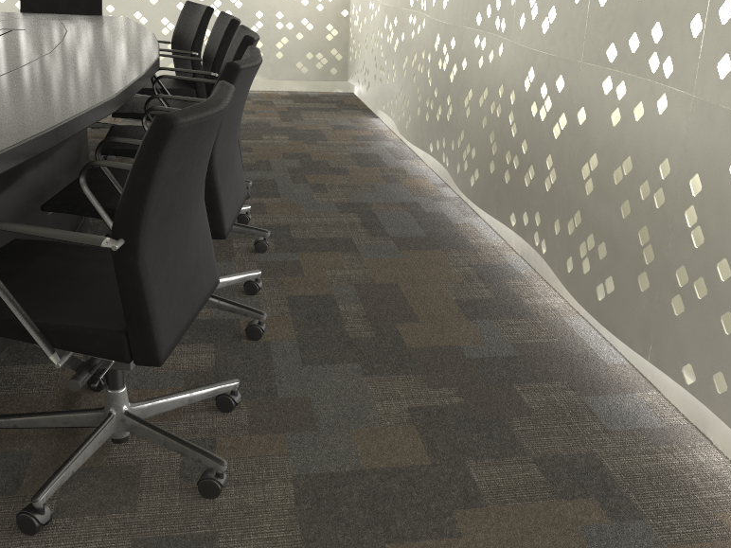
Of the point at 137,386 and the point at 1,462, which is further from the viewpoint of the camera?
the point at 137,386

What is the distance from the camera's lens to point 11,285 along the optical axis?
160 centimetres

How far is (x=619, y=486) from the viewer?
5.69ft

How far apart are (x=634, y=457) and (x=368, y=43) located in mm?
4225

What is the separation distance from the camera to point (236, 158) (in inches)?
89.4

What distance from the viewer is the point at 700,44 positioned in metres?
1.78

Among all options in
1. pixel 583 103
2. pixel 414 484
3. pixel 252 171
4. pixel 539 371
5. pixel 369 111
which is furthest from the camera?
pixel 369 111

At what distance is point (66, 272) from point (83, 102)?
0.48 meters

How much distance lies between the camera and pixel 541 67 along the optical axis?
2.61m

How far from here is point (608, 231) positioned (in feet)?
7.28

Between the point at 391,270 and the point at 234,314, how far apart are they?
64 cm

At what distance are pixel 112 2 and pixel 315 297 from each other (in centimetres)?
420

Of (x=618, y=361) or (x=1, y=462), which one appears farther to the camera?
(x=618, y=361)

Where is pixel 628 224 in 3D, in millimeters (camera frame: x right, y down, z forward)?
(671, -126, 2120)

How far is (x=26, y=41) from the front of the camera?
308cm

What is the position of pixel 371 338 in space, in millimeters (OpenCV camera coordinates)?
(18, 180, 2360)

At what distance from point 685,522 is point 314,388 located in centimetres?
90

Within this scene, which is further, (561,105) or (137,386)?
(561,105)

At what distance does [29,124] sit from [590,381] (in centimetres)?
146

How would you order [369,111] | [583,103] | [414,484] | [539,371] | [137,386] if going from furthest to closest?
[369,111]
[583,103]
[539,371]
[137,386]
[414,484]

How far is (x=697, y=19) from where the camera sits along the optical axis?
1910 millimetres

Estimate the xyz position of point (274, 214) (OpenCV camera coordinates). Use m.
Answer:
(-0.37, -0.24, 3.43)

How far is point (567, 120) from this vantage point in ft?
8.08
